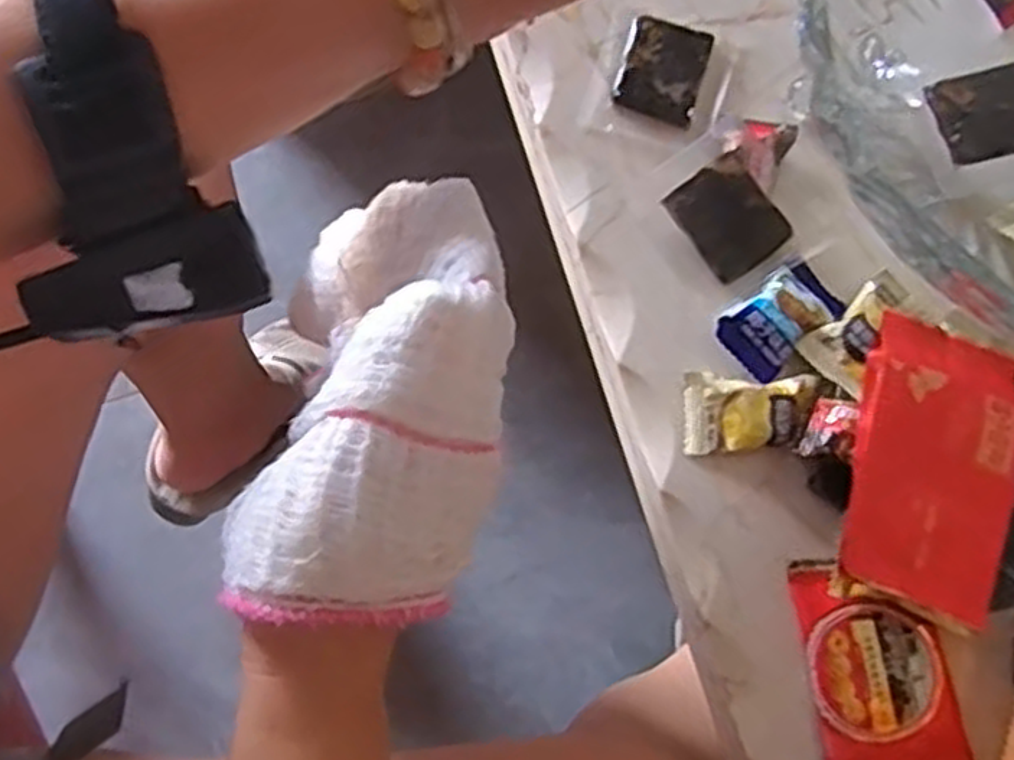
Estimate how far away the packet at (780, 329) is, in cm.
35.6
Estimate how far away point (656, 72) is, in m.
0.383
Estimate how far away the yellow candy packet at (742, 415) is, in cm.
35.0
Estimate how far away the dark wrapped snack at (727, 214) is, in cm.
36.4
